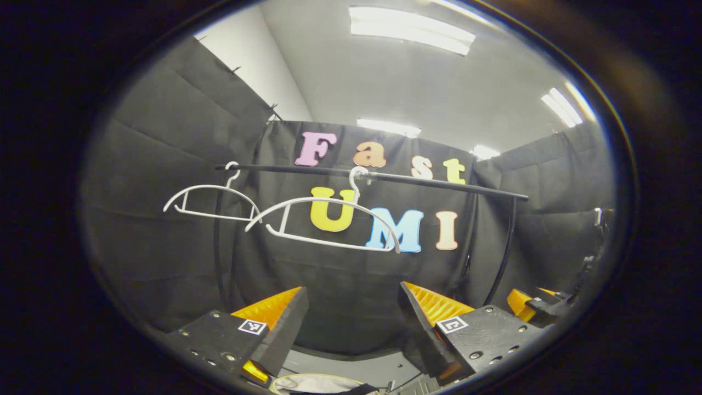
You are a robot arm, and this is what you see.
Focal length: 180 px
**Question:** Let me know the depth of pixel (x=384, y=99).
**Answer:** about 247.8 centimeters

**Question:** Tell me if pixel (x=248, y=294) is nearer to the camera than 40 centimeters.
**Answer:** no

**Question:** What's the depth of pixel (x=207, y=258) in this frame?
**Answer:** about 79.0 centimeters

